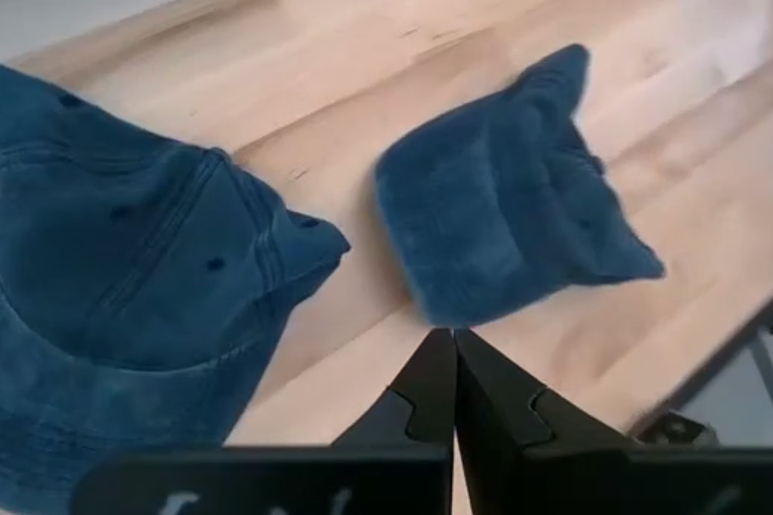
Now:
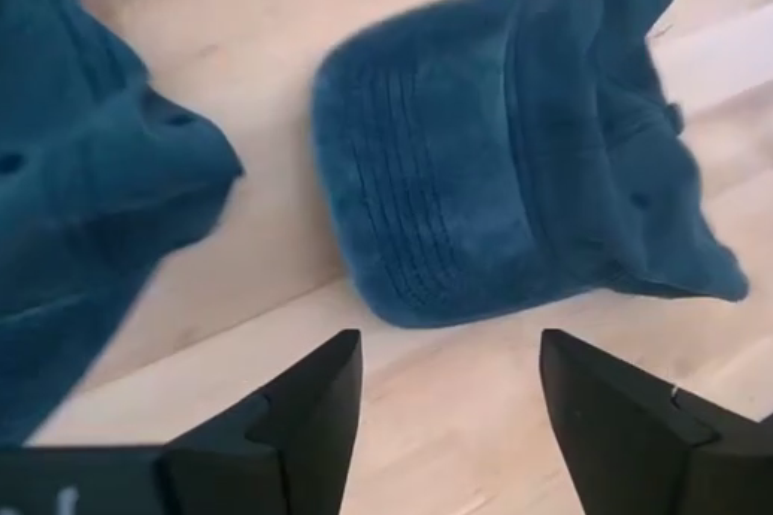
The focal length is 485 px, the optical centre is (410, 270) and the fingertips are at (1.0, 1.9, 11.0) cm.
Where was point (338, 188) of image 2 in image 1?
[403, 249]
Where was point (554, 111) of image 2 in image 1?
[522, 182]
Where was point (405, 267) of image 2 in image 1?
[448, 292]
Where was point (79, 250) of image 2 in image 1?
[259, 310]
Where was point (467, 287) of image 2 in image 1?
[487, 297]
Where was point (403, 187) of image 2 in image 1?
[441, 243]
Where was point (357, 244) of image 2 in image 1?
[419, 280]
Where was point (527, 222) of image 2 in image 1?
[517, 250]
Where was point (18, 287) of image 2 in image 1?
[235, 336]
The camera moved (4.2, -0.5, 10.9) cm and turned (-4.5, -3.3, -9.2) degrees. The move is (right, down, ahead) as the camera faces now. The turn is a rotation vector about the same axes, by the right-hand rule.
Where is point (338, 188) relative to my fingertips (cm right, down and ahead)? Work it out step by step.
In image 1: (403, 249)
Lens distortion: small
Without the rotation = (403, 249) rotated by (4.5, 3.3, 9.2) degrees = (437, 212)
Disparity in x = 437 − 338 = 99 px
Pixels from centre = 437 − 410 = 27 px
Depth = (focal length × move right − pixels from centre × move ahead) / disparity = (485 × 4.2 − 27 × 10.9) / 99 = (2037 − 294.3) / 99 = 1742.7 / 99 = 17.6 cm
Right of the camera = (x − centre x) × depth / focal length = (338 − 410) × 17.6 / 485 = -2.6 cm
Down from the camera = (y − centre y) × depth / focal length = (188 − 270) × 17.6 / 485 = -3.0 cm
From the fingertips = (right, down, depth) − fingertips = (-2.6, -3.0, 17.6) − (1.0, 1.9, 11.0) = (-3.6, -4.9, 6.6) cm
Between the fingers? no
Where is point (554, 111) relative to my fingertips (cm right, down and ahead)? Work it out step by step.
In image 1: (522, 182)
Lens distortion: small
Without the rotation = (522, 182) rotated by (4.5, 3.3, 9.2) degrees = (570, 163)
Disparity in y = 163 − 111 = 52 px
Pixels from centre = 163 − 270 = -107 px
Depth = (focal length × move down − pixels from centre × move ahead) / disparity = (485 × (-0.5) − (-107) × 10.9) / 52 = (-242.5 − (-1166.3)) / 52 = 923.8 / 52 = 17.8 cm
Right of the camera = (x − centre x) × depth / focal length = (554 − 410) × 17.8 / 485 = 5.3 cm
Down from the camera = (y − centre y) × depth / focal length = (111 − 270) × 17.8 / 485 = -5.8 cm
From the fingertips = (right, down, depth) − fingertips = (5.3, -5.8, 17.8) − (1.0, 1.9, 11.0) = (4.3, -7.7, 6.8) cm
Between the fingers? no
